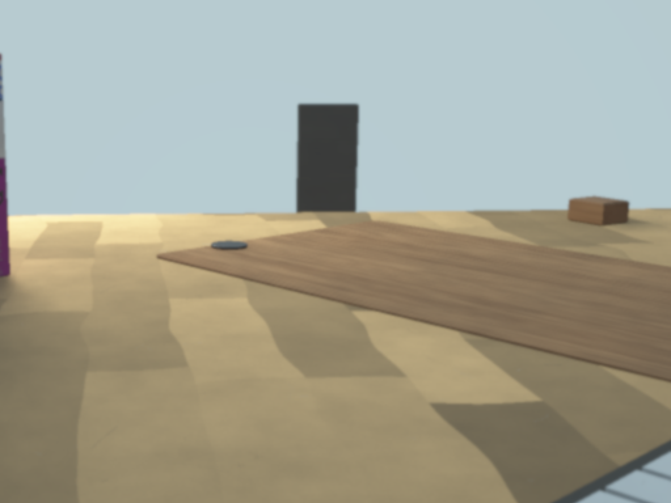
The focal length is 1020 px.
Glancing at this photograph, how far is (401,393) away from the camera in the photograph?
38.2cm

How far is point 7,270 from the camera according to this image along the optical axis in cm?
55.9

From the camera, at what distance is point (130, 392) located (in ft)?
1.222

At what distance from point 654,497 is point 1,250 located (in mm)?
403

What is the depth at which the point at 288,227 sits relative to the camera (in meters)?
0.746

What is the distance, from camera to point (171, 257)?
0.618 meters

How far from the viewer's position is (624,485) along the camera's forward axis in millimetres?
261

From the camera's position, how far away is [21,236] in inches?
26.92

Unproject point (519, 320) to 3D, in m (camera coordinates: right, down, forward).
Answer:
(0.087, 0.033, 0.490)

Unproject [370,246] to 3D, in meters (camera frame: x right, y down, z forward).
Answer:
(0.022, -0.003, 0.669)

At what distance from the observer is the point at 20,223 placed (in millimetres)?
737
